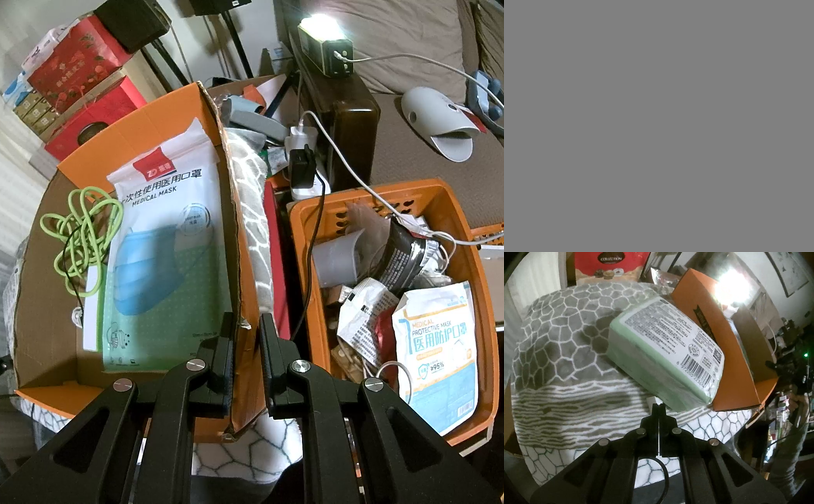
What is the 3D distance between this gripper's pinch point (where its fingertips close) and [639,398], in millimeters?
40

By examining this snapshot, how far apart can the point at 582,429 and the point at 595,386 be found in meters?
0.062

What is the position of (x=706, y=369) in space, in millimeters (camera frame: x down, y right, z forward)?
(-7, 49, 114)

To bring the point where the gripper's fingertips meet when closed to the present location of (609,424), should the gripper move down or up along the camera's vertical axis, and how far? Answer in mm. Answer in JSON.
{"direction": "down", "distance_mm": 26}

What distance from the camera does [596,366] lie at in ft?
0.495

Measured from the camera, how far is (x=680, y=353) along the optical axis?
108mm

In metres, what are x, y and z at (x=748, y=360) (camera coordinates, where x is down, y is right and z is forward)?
(-0.053, 0.284, 0.296)

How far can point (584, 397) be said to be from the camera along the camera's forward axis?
0.441ft

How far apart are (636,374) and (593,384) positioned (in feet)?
0.206

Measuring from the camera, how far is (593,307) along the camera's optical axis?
16.9 centimetres

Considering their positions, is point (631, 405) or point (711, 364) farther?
point (631, 405)

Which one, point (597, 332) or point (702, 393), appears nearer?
point (702, 393)

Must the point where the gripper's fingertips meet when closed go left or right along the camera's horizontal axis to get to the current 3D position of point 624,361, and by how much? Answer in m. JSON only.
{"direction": "left", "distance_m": 0.038}

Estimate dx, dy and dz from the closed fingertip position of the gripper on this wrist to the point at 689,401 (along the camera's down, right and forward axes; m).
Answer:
(-0.008, 0.035, -0.005)

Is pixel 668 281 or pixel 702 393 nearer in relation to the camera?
pixel 702 393

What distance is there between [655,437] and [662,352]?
69mm

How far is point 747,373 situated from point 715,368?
56mm

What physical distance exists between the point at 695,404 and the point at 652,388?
5.5 cm

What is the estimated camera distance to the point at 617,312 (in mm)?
185

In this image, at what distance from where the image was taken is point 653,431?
79 mm

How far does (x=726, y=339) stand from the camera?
0.148m

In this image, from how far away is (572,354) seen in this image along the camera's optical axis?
0.463 feet

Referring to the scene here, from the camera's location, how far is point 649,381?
0.136 metres

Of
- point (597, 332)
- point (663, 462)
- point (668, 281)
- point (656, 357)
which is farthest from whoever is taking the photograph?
point (668, 281)

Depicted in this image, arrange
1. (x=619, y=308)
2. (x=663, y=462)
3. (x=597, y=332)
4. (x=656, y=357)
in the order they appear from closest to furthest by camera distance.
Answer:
(x=656, y=357) → (x=663, y=462) → (x=597, y=332) → (x=619, y=308)

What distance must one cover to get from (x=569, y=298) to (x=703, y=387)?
11.27 inches

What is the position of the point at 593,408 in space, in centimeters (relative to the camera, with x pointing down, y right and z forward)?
(4.1, -8.4, 13.5)
